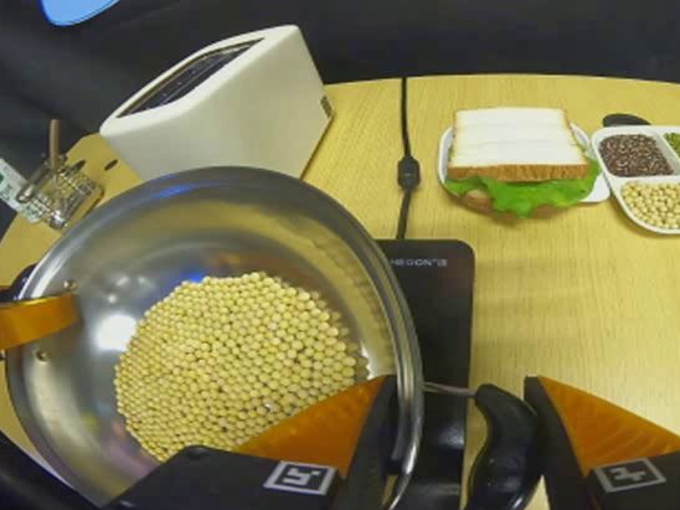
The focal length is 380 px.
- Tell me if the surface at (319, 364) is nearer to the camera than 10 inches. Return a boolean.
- true
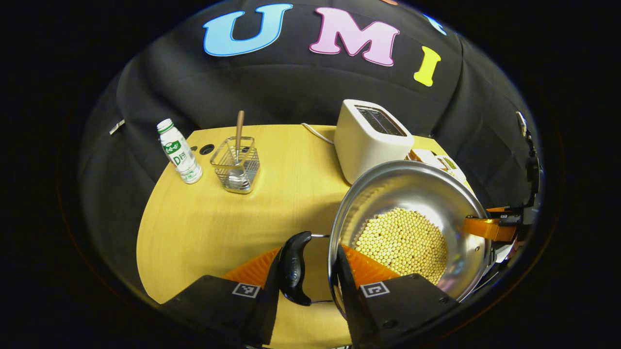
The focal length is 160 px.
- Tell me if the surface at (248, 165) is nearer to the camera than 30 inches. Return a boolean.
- true
